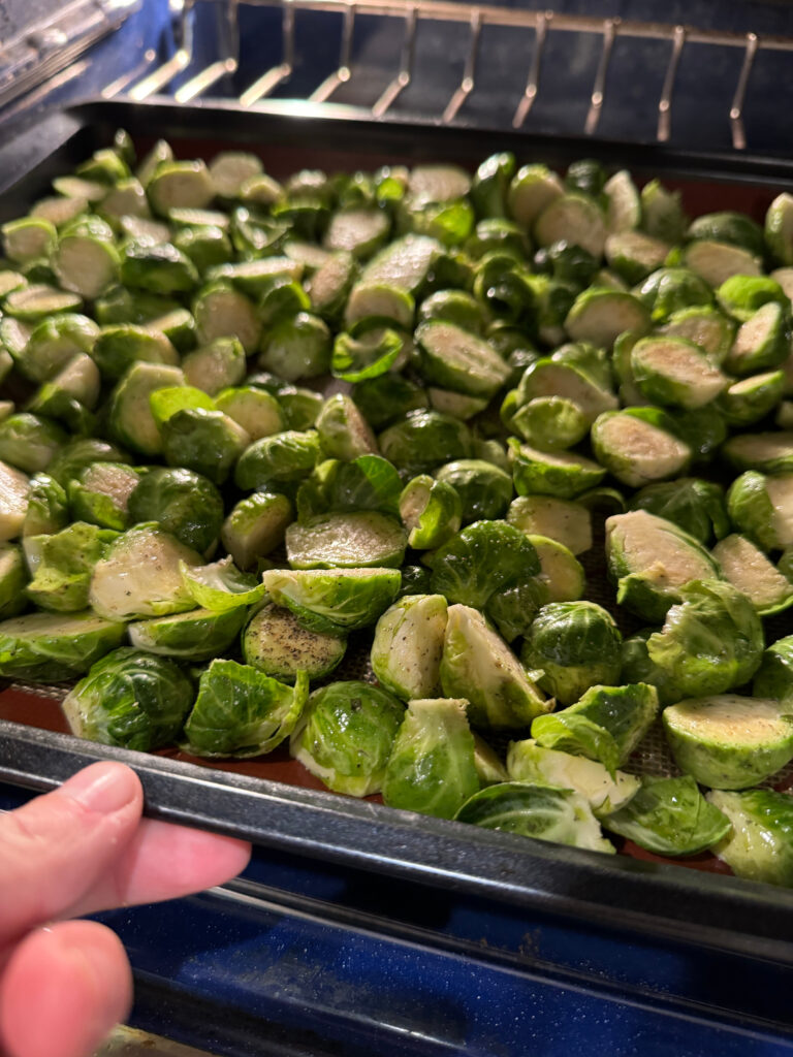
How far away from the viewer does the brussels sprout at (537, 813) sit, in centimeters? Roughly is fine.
Around 30 cm.
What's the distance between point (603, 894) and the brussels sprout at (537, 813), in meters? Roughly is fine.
Approximately 0.03 m.
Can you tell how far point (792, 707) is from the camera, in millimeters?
About 331 mm.
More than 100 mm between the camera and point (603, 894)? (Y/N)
Y.
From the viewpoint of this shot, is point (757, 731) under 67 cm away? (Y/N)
Y.
